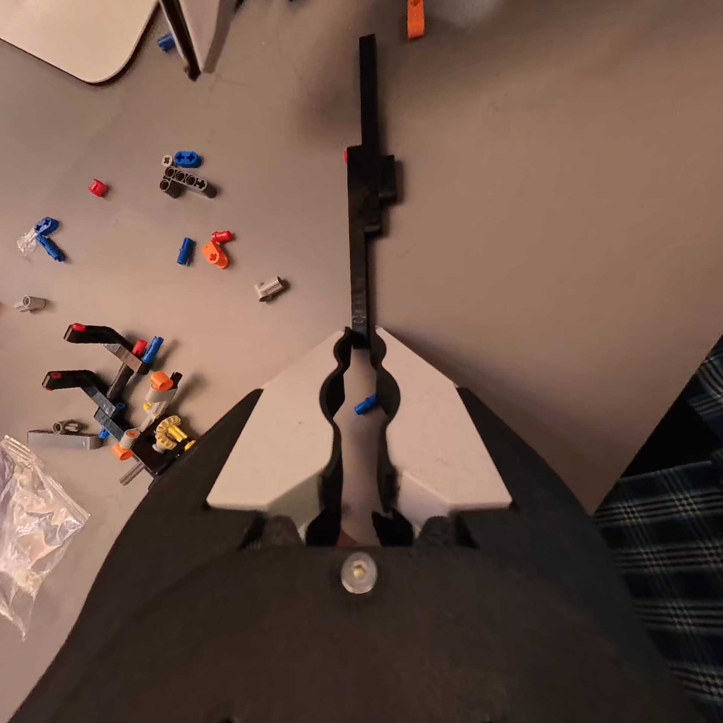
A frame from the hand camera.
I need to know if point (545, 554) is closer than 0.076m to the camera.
Yes.
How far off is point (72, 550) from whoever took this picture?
About 0.190m.
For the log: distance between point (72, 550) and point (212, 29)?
0.284m
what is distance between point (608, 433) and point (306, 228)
The distance is about 0.175m.
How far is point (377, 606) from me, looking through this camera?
Somewhere near 0.045m.
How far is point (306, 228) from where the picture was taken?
Approximately 0.165m.
